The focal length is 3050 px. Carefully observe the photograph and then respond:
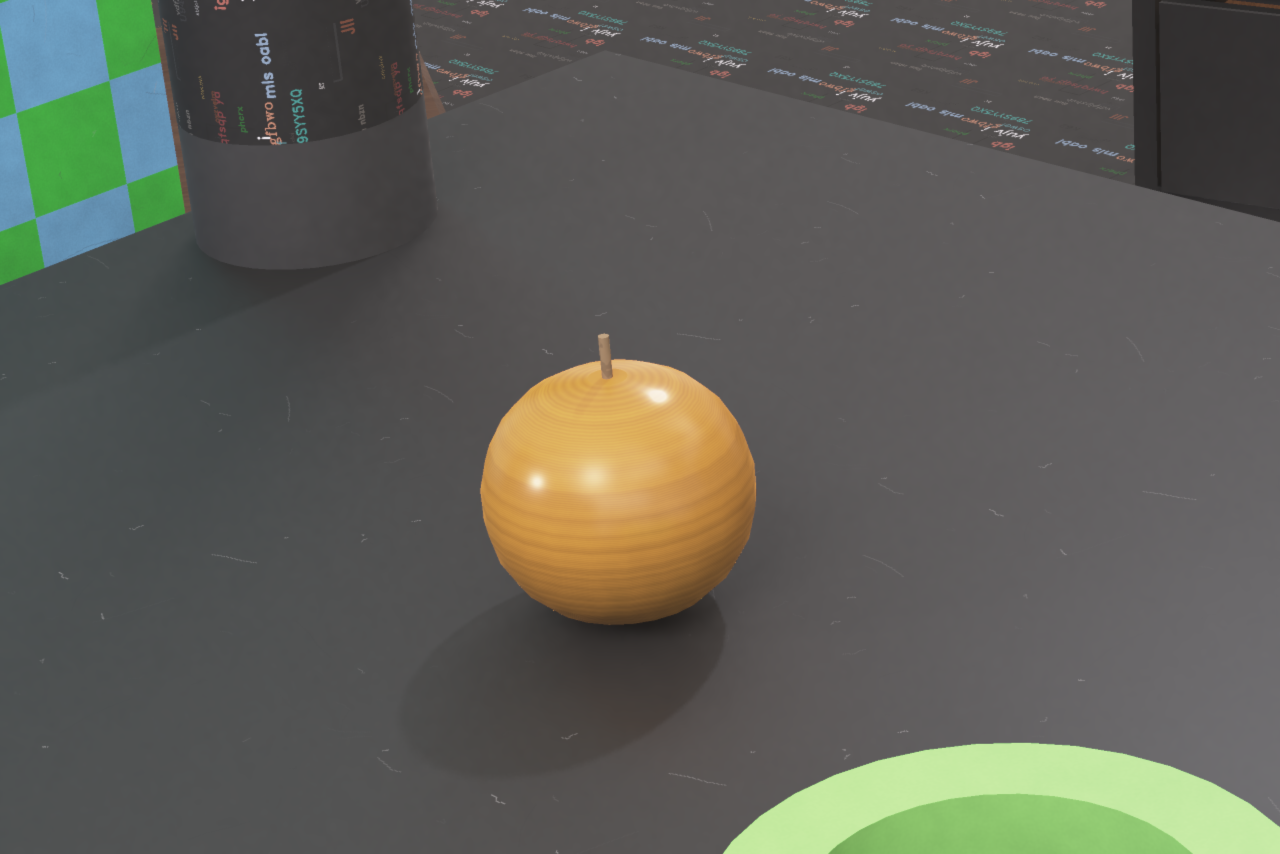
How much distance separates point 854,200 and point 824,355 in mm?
113

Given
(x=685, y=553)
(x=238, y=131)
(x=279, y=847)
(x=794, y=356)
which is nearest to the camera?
(x=279, y=847)

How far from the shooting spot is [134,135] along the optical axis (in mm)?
1322

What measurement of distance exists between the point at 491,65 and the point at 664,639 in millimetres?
2866

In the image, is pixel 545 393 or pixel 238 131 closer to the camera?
pixel 545 393

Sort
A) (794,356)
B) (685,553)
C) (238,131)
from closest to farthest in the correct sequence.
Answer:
(685,553) < (794,356) < (238,131)

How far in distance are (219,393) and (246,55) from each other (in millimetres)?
111

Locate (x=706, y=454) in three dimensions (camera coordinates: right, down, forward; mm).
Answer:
(15, 6, 681)

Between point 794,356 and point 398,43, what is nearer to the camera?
point 794,356

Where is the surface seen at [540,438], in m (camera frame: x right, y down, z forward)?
(-0.022, 0.003, 0.681)

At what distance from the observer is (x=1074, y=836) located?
585mm

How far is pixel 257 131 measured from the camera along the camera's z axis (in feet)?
2.963

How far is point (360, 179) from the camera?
3.000 feet

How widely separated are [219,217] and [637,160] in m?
0.140

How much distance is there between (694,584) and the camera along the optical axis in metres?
0.686

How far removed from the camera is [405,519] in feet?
2.509

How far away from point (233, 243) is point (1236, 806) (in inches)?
17.35

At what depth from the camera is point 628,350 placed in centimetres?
84.6

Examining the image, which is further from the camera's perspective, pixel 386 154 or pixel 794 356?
pixel 386 154

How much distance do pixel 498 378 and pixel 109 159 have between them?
0.525 metres

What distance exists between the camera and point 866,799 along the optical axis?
587 millimetres

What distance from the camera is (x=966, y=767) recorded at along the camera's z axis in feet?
1.950

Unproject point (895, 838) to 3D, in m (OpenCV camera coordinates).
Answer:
(0.049, 0.079, 0.584)
